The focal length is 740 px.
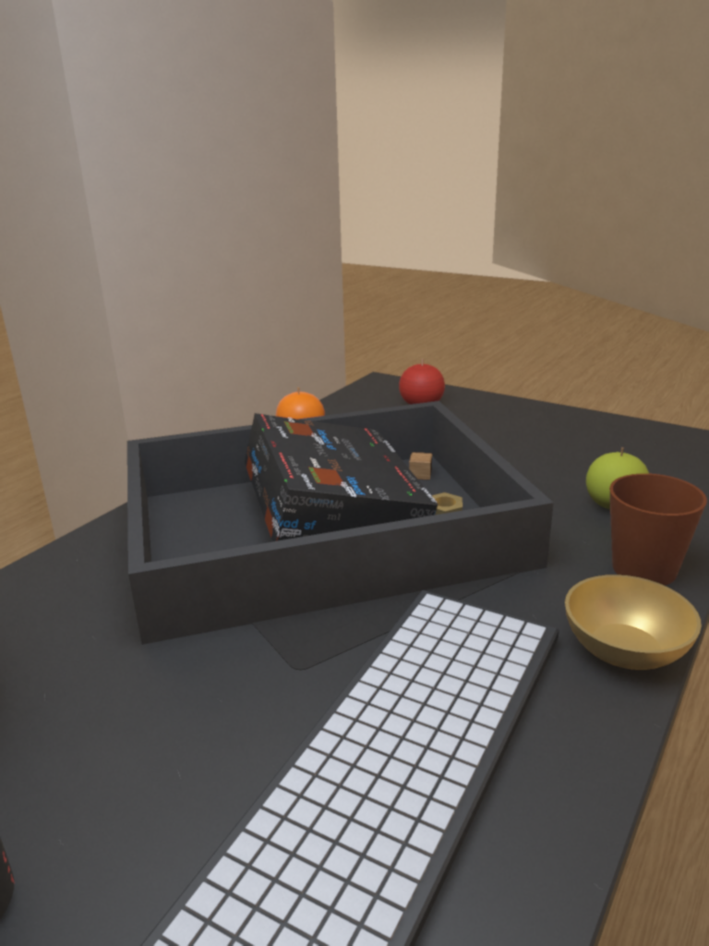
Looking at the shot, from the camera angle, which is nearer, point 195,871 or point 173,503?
point 195,871

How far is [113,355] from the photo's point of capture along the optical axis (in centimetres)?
151.0

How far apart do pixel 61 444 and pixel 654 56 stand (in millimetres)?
3761

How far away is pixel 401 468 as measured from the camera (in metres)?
0.813

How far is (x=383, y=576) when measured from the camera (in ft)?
2.293

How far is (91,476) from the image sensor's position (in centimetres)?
172.1

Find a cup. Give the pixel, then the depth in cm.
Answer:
(651,532), 68.2 cm

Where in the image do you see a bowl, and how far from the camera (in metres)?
(631, 621), 0.659 metres

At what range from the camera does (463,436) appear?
879 mm

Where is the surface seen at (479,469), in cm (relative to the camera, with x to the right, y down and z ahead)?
(14.4, -0.4, 84.8)

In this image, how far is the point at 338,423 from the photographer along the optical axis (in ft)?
3.077

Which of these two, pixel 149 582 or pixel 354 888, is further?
pixel 149 582

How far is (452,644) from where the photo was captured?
623mm

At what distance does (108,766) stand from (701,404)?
289.1cm

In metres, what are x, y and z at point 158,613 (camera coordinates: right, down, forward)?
(-0.172, 0.124, 0.649)

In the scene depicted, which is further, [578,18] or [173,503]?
[578,18]

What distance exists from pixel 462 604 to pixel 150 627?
27.9 centimetres

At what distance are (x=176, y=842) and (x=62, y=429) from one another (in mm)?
1401

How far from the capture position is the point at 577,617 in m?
0.647
